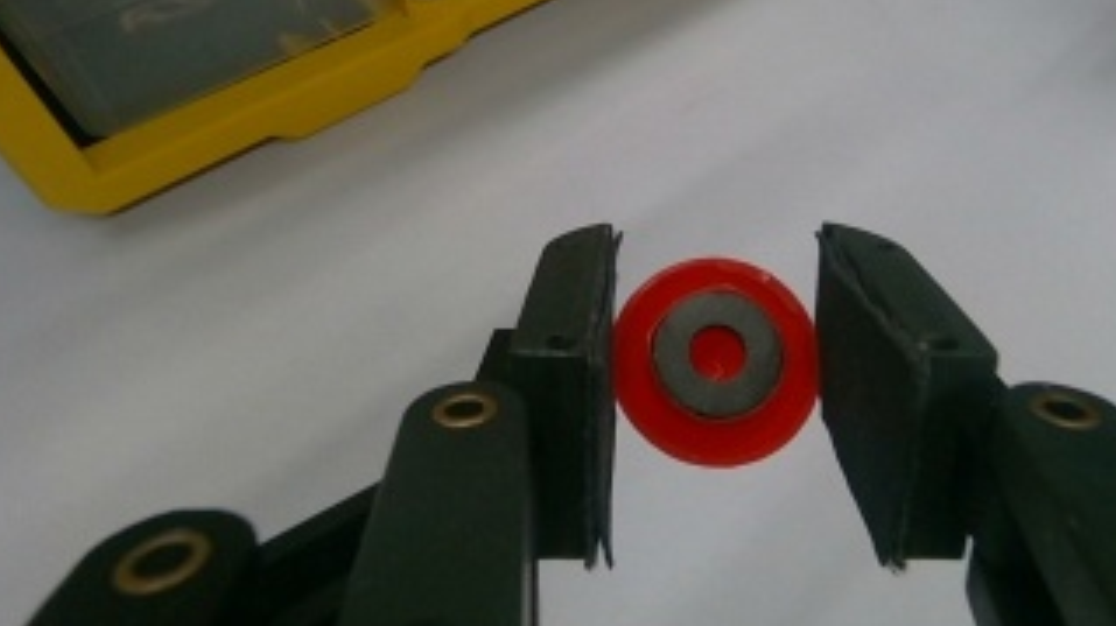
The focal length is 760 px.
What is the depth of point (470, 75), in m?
0.315
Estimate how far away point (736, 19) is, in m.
0.351
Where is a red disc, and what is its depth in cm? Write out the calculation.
Pixel: (711, 442)
Endpoints: (715, 260), (715, 463)
Apparent span = 463 - 260 = 203 px
Actual span: about 2.4 cm
Depth = focal length * actual span / apparent span = 760 * 2.4 / 203 = 9.0 cm
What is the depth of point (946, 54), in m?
0.347
